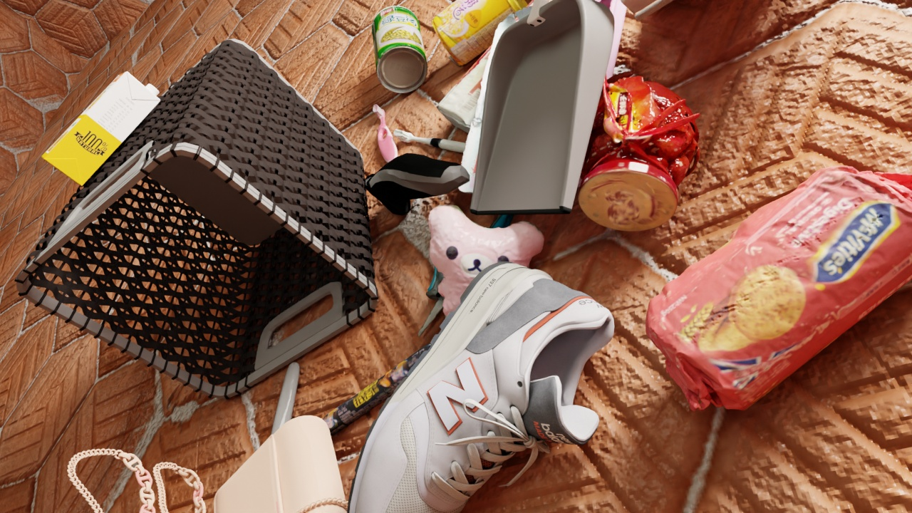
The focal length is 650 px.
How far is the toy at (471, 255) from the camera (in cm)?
54.7
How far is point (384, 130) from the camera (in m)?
0.816
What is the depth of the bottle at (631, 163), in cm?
49.1
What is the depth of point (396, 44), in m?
0.838
